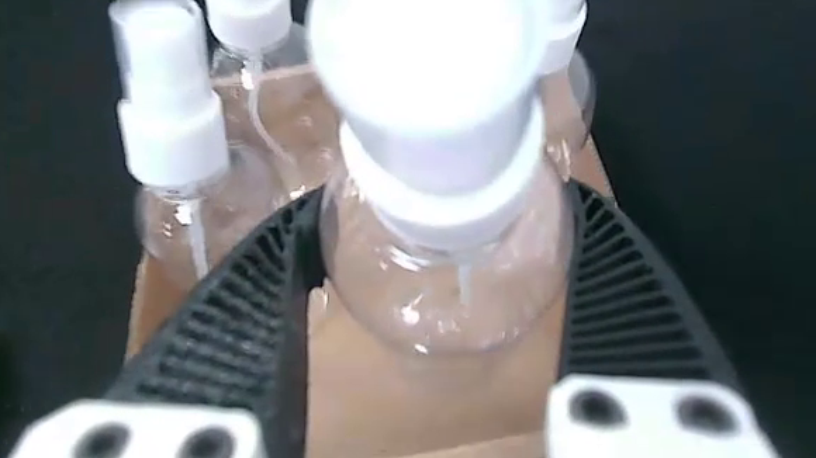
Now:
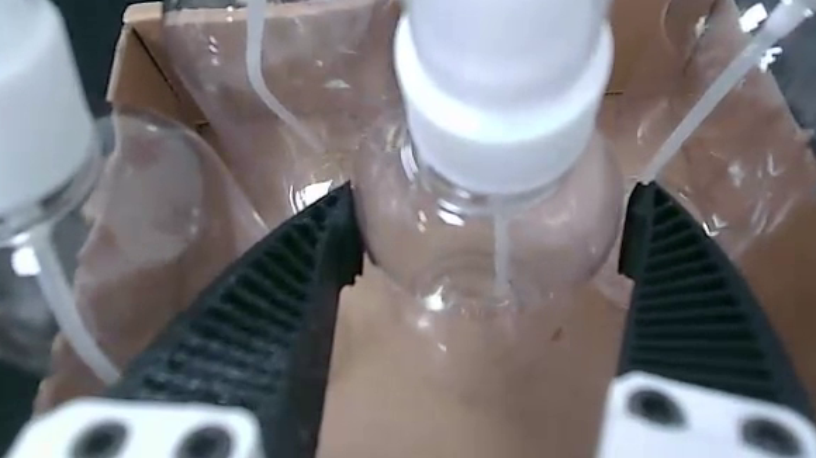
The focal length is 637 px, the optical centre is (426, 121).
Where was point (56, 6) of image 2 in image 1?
[100, 85]
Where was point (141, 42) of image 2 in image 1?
hidden
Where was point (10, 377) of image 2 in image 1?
[86, 335]
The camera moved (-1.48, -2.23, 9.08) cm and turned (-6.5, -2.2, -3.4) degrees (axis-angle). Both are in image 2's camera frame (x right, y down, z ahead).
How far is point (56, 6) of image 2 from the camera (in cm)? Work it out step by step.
In image 1: (100, 85)
Lens distortion: small
Corrected for the turn = (100, 85) rotated by (6.5, 2.2, 3.4) degrees = (131, -5)
Shift in x = 131 - 56 = 75 px
Pixels from centre = 131 - 426 = -295 px
Depth = (focal length · move right - pixels from centre · move ahead) / shift = (637 · (-1.48) - (-295) · 9.08) / 75 = (-942.76 - (-2678.6)) / 75 = 1735.84 / 75 = 23.1 cm
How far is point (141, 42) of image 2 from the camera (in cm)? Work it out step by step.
In image 1: hidden, so can't triangulate
Estimated depth ≈ 16.2 cm
